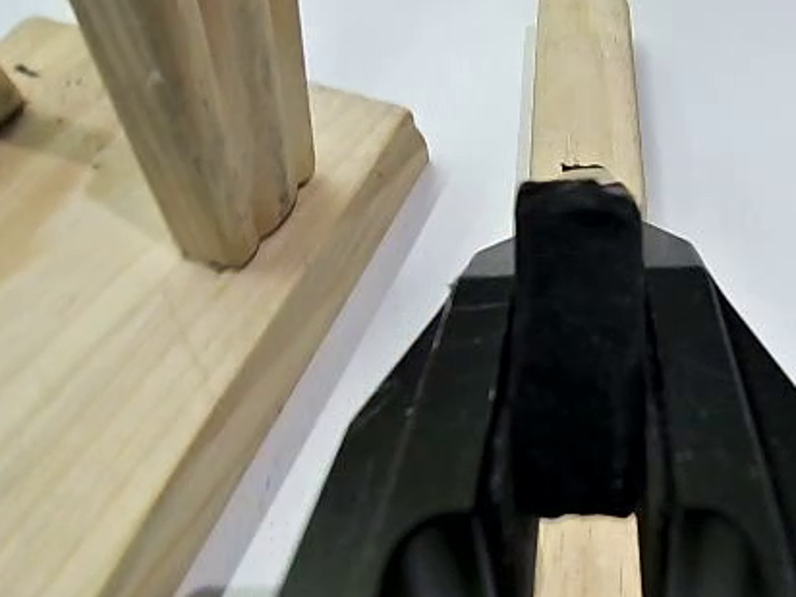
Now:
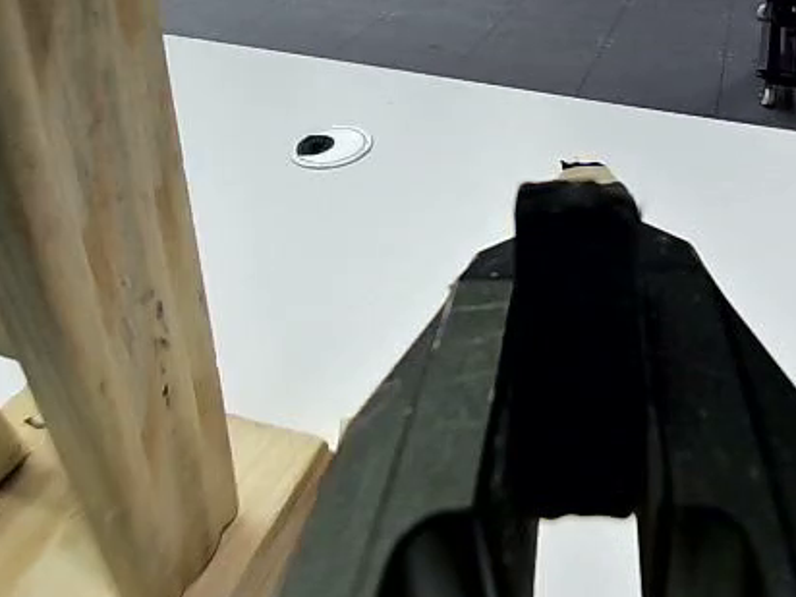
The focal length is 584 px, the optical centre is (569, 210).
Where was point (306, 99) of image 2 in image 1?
out of view
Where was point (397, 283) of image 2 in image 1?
out of view
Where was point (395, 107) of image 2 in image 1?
out of view
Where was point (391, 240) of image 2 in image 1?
out of view
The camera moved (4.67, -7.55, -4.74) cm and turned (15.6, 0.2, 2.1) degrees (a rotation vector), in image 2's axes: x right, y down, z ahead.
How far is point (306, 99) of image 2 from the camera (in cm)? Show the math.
Same point in image 1: out of view, so can't triangulate
Depth by eye ≈ 49.9 cm
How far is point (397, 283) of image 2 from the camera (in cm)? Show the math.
Same point in image 1: out of view, so can't triangulate
Depth by eye ≈ 34.0 cm
